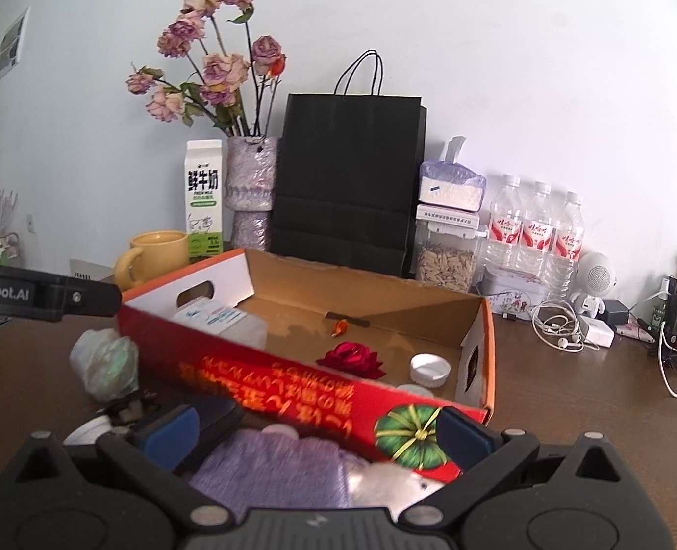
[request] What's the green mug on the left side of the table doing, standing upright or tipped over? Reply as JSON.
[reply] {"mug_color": "yellow", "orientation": "upright", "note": "the mug is yellow, not green"}
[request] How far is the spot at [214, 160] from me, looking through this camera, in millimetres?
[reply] The depth is 634mm.
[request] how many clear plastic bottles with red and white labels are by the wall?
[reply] There are three bottles.
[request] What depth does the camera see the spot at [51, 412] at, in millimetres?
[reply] It's about 227mm away.
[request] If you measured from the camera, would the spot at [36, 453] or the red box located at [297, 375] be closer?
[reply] The spot at [36, 453], I think.
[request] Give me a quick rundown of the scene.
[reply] A dark tabletop holds an open cardboard box with a few items in it, including a red flower and a small white round container. Behind it along a pale wall are a vase of dried-looking flowers, a milk carton, a black paper bag, a tub and some bottles. Dark gripper parts fill the bottom of the view, with a purple-grey cloth-like item between them.
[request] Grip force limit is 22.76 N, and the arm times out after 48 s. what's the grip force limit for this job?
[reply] 22.76 N
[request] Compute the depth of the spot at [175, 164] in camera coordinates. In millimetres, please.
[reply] The camera is 850mm from the spot at [175, 164].
